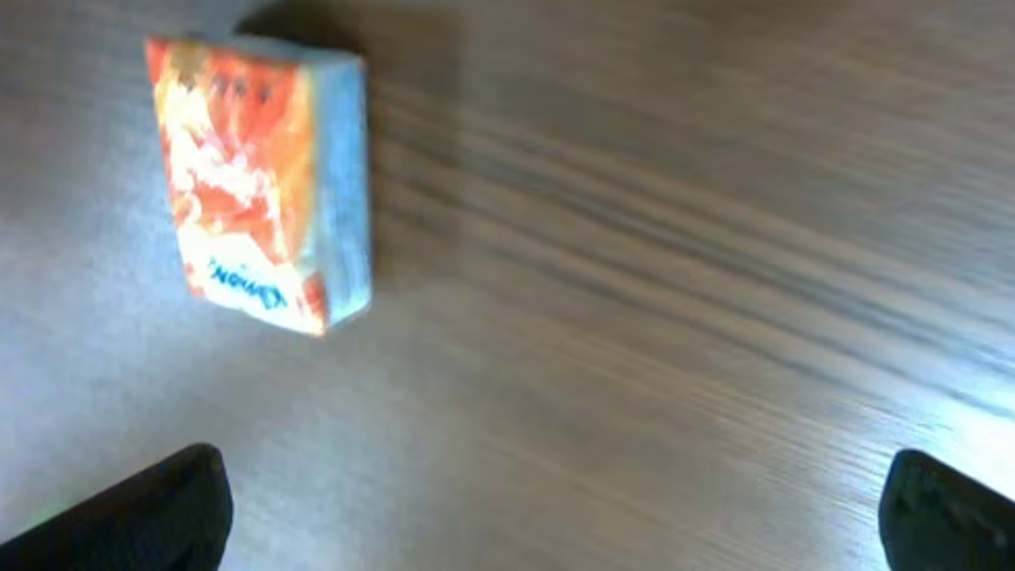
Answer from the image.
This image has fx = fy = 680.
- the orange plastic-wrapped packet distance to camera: 159mm.
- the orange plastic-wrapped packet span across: 52mm.
